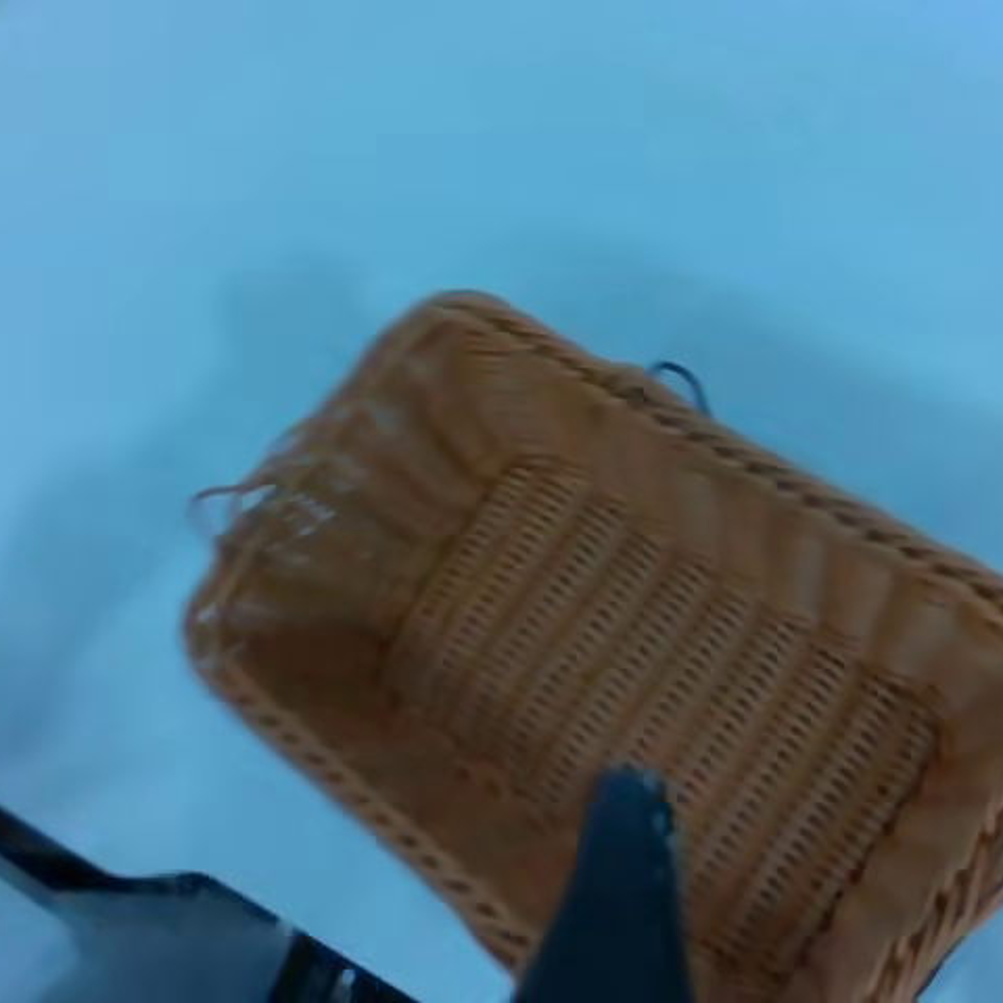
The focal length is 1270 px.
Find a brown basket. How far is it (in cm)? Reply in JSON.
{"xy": [657, 650], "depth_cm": 56.1}
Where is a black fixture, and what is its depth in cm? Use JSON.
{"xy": [92, 920], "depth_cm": 119.3}
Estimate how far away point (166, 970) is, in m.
1.19
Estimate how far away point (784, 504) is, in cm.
45.9
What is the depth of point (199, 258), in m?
0.78
